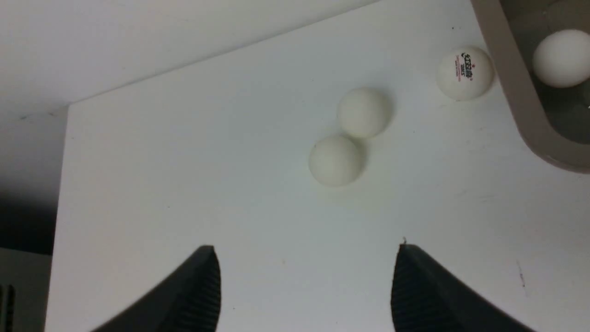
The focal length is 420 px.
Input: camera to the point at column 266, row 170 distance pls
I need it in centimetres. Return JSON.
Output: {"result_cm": 37.7}
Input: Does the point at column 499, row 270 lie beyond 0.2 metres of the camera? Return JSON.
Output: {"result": true}
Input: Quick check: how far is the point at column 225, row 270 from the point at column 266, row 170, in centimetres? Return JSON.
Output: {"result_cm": 9.4}
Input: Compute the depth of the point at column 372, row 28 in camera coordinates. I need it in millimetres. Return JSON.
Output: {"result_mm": 392}
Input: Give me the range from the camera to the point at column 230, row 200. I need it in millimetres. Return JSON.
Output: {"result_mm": 379}
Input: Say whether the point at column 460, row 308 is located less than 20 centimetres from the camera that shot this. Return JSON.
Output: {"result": true}
